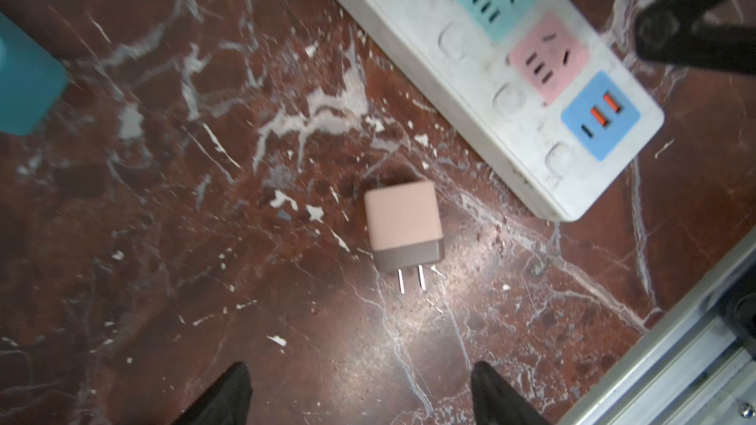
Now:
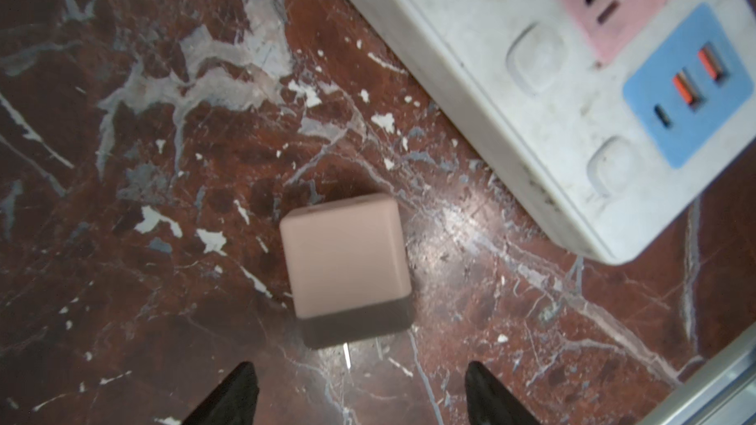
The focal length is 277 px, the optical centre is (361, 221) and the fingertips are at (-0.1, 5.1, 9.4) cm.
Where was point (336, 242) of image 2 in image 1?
[398, 204]
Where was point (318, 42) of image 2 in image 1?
[383, 95]
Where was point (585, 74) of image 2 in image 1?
[537, 109]
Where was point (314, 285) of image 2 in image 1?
[384, 229]
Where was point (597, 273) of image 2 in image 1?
[570, 241]
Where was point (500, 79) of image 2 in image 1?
[489, 112]
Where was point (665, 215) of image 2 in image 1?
[596, 189]
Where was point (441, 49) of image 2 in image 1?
[456, 97]
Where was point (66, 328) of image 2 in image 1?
[221, 268]
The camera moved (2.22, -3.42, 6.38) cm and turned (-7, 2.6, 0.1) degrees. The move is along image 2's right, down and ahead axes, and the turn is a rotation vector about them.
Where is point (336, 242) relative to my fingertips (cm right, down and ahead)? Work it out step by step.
Match in image 1: (398, 204)
Lens distortion: small
With the camera's turn undone = (398, 204) rotated by (7, -2.6, -0.1) degrees = (386, 170)
Disparity in y = 170 - 242 = -72 px
Pixels from centre = 170 - 221 = -51 px
Depth = (focal length * move down - pixels from centre * move ahead) / disparity = (277 * (-3.42) - (-51) * 6.38) / (-72) = (-947.34 - (-325.38)) / (-72) = -621.96 / (-72) = 8.6 cm
Right of the camera = (x - centre x) * depth / focal length = (336 - 361) * 8.6 / 277 = -0.8 cm
Down from the camera = (y - centre y) * depth / focal length = (242 - 221) * 8.6 / 277 = 0.7 cm
From the fingertips = (right, down, depth) - fingertips = (-0.8, 0.7, 8.6) - (-0.1, 5.1, 9.4) = (-0.7, -4.4, -0.8) cm
Between the fingers? no
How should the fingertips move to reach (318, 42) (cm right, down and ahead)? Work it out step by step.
Match in image 1: (383, 95)
Lens distortion: small
With the camera's turn undone = (383, 95) rotated by (7, -2.6, -0.1) degrees = (371, 52)
Disparity in x = 371 - 318 = 53 px
Pixels from centre = 371 - 361 = 10 px
Depth = (focal length * move right - pixels from centre * move ahead) / disparity = (277 * 2.22 - 10 * 6.38) / 53 = (614.94 - 63.8) / 53 = 551.14 / 53 = 10.4 cm
Right of the camera ≈ -1.6 cm
Down from the camera ≈ -6.3 cm
From the fingertips = (right, down, depth) - fingertips = (-1.6, -6.3, 10.4) - (-0.1, 5.1, 9.4) = (-1.5, -11.4, 1.0) cm
Between the fingers? no
